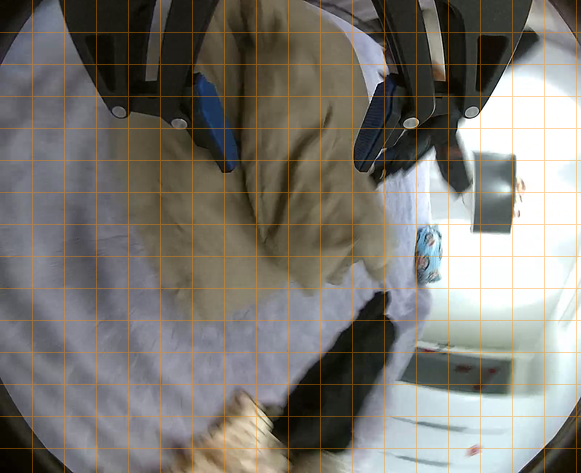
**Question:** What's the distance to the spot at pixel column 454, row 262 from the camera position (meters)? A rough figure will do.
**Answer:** Around 1.7 metres

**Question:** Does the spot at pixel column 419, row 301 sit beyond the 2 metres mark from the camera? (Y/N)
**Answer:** N

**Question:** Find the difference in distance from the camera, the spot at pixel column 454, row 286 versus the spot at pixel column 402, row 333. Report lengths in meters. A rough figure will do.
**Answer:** Around 0.9 metres

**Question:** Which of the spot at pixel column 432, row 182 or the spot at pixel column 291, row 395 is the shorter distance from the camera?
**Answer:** The spot at pixel column 291, row 395

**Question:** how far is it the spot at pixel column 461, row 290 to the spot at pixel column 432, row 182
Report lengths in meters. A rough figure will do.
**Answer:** Around 1.1 metres

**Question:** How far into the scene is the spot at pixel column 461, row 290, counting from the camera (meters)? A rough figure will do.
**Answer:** Around 1.7 metres

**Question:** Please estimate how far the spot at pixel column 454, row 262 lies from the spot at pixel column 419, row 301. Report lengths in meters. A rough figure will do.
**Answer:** Around 1.1 metres

